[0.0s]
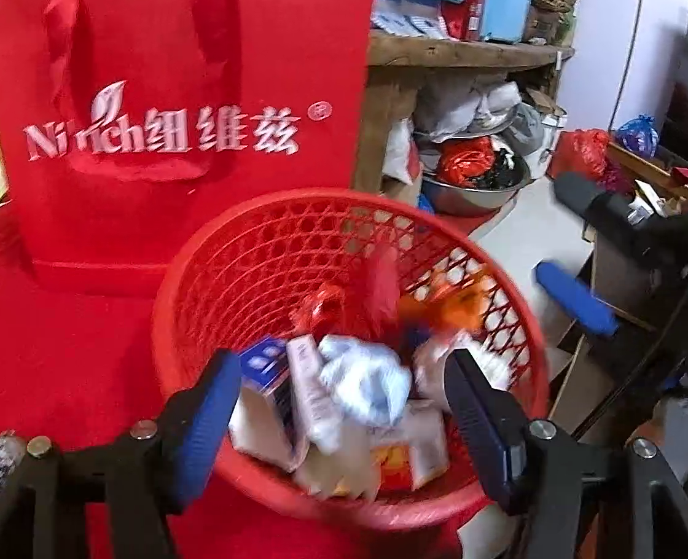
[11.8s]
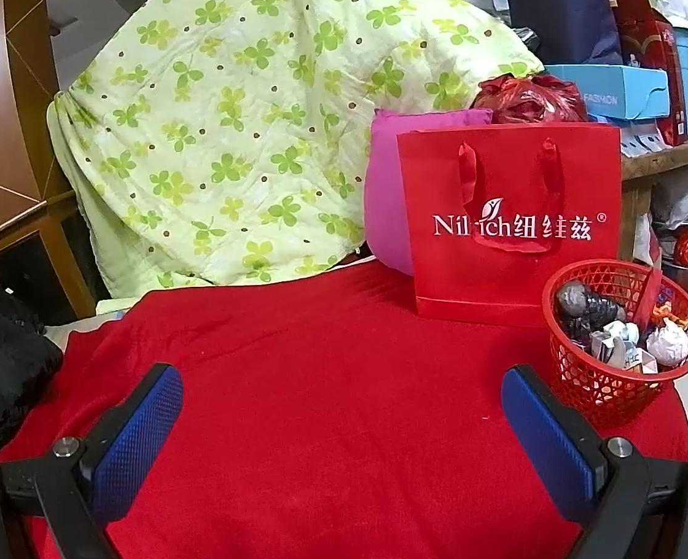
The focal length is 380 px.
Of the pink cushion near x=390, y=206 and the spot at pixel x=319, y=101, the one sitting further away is the spot at pixel x=319, y=101.
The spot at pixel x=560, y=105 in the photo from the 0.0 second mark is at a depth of 67.9 in.
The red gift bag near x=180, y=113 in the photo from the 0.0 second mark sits 9.9 in from the camera.
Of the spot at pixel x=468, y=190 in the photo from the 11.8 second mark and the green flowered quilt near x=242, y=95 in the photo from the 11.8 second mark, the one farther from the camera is the green flowered quilt near x=242, y=95 in the photo from the 11.8 second mark.
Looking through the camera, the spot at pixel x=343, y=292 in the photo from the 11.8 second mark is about 34.1 in away.
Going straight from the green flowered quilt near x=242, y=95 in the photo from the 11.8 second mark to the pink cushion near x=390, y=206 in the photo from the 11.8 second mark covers 25.7 in.
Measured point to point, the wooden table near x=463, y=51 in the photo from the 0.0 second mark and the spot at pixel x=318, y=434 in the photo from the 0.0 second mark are 26.1 in apart.
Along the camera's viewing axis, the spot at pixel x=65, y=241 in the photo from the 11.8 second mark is 37.5 in out.
